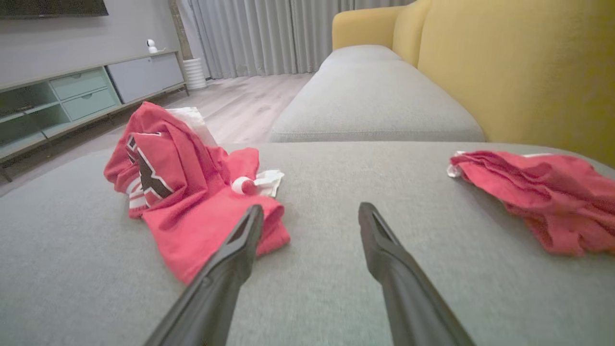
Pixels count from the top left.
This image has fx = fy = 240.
(1) Is pixel (384, 211) or is pixel (394, 101) the farther one from the camera?
Solution: That would be pixel (394, 101).
(2) Which of these is closer to the viewer: pixel (158, 124) or pixel (517, 264)?
Solution: That would be pixel (517, 264).
(3) Pixel (523, 278) is how far from the camera? No need to be exact.
Solution: Around 0.18 m.
(4) the depth at pixel (292, 91)? No need to be exact.
Solution: Looks like 2.53 m.
